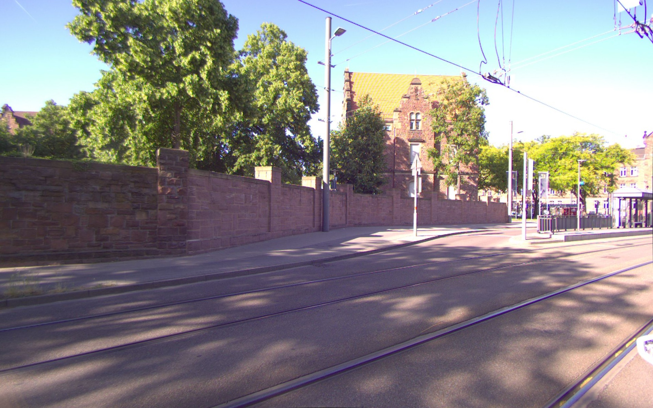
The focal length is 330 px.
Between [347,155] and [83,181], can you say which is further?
[347,155]

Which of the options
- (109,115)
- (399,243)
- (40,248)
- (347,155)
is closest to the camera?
(40,248)

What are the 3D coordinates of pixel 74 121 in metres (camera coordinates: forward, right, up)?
(16.57, -12.60, 4.06)

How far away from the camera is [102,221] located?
320 inches

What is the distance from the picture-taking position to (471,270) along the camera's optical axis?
824 cm

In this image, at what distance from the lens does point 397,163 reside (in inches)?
1709

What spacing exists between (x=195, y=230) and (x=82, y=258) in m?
2.61

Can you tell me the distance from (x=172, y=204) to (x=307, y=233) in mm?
6791

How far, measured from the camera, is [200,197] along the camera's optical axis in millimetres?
9636

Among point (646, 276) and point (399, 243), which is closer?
point (646, 276)

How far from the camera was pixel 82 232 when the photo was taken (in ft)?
25.9

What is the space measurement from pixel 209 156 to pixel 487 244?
30237 millimetres

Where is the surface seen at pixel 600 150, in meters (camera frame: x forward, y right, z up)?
(48.29, 39.21, 7.70)

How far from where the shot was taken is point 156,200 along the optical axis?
28.6 feet

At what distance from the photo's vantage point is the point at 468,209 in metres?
31.7

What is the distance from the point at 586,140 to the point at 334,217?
50126 mm

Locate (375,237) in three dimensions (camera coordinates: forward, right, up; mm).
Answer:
(14376, 2006, -1276)

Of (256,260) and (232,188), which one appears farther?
(232,188)

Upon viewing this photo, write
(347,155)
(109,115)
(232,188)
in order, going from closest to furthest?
(232,188) → (109,115) → (347,155)

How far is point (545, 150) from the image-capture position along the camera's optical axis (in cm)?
5055

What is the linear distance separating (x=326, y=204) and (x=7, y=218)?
39.2 feet

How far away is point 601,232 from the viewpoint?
1982cm

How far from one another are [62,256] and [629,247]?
18.8m
